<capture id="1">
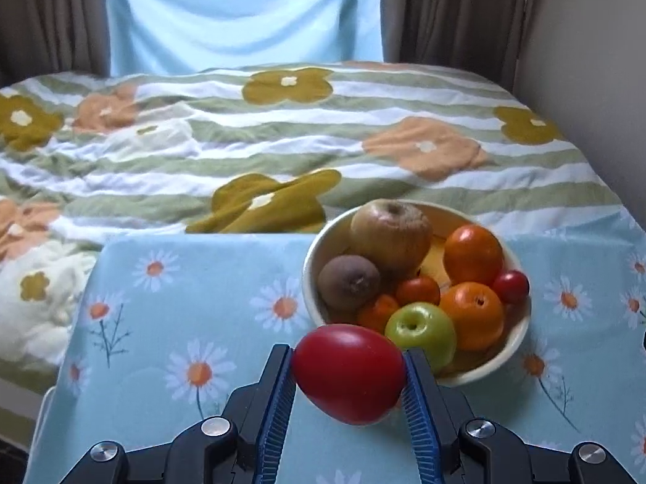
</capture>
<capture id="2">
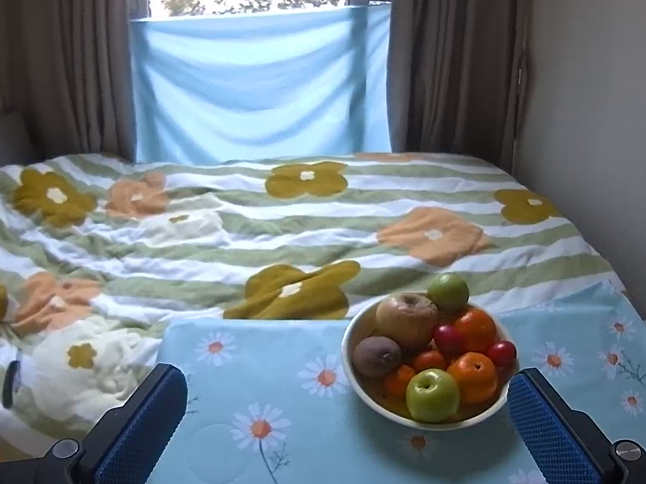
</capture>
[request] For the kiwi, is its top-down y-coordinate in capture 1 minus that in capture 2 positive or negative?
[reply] Negative
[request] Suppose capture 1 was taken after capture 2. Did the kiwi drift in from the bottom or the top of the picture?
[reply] The bottom
